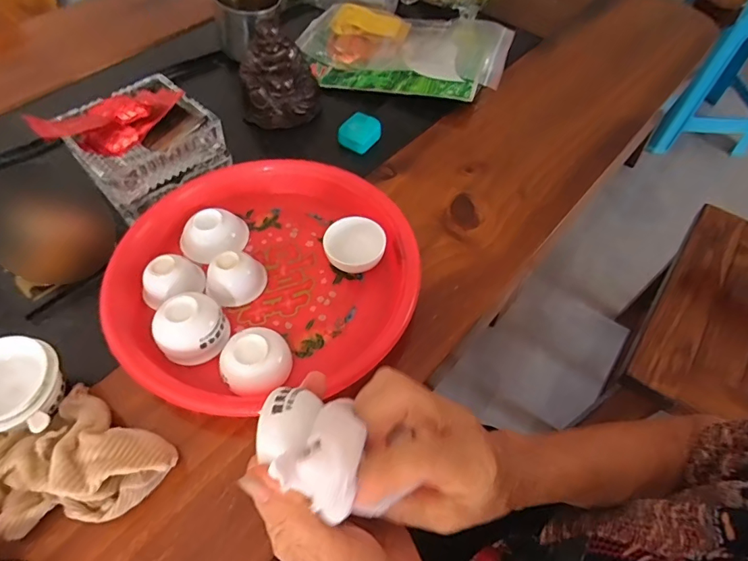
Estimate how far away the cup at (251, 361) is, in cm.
34.4
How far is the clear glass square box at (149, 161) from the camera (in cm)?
45.7
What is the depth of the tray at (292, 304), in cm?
39.5
